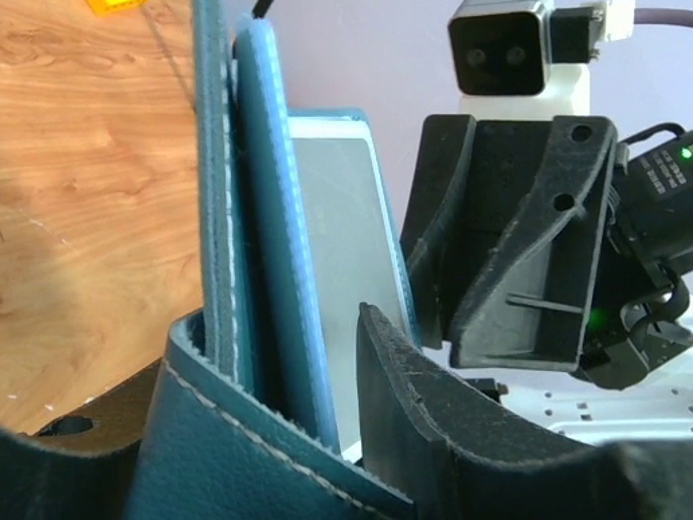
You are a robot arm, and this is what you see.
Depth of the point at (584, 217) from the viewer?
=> Somewhere near 22.9 centimeters.
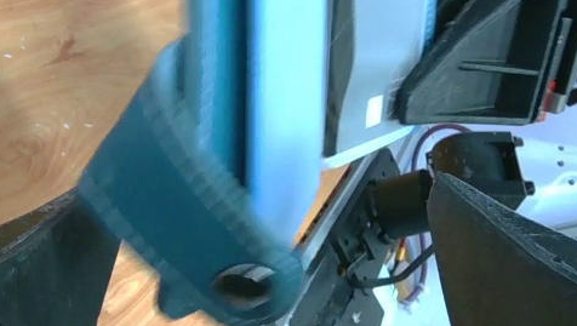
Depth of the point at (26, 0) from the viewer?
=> Somewhere near 27.5 centimeters.
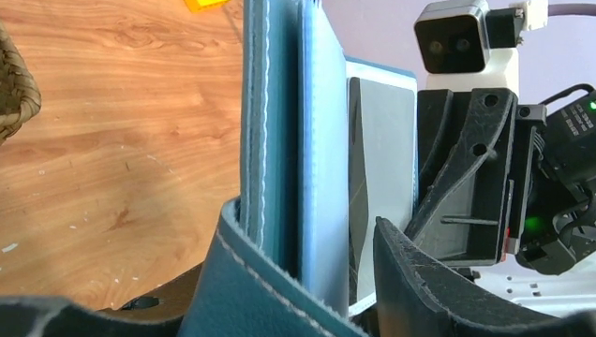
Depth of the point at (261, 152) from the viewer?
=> Somewhere near 8.4 centimeters.
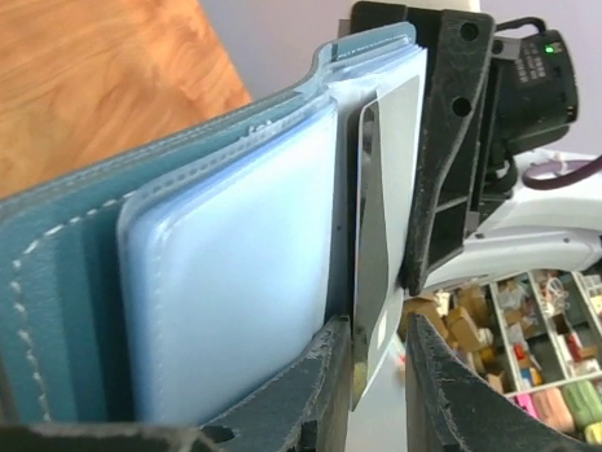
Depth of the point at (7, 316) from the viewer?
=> Somewhere near 6.9 centimeters.
